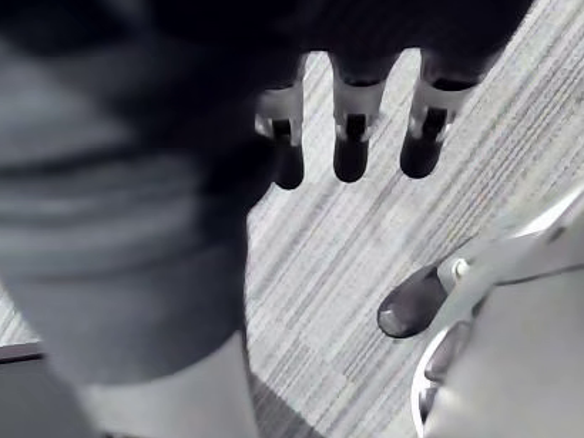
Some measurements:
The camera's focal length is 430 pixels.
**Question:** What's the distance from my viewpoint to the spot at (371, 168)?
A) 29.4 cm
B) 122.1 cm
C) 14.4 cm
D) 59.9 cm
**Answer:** D

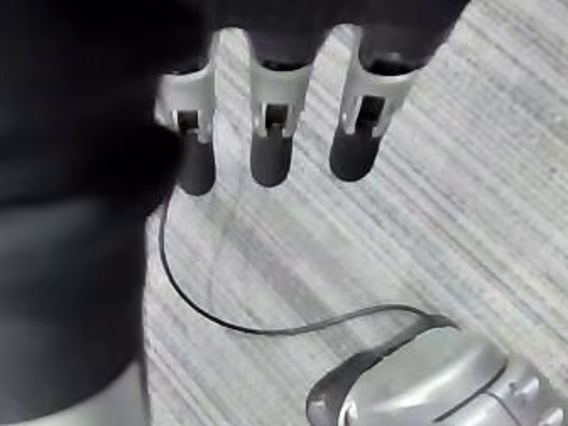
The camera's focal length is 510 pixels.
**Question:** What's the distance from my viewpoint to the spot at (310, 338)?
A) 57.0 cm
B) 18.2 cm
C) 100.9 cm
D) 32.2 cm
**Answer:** A

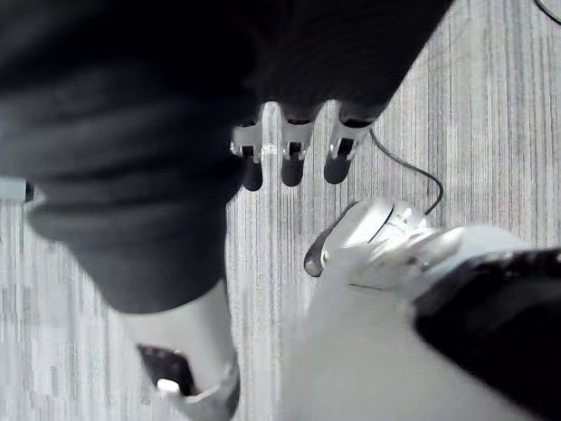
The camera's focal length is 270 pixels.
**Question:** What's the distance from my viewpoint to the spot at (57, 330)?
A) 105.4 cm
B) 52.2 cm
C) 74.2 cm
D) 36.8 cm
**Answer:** C

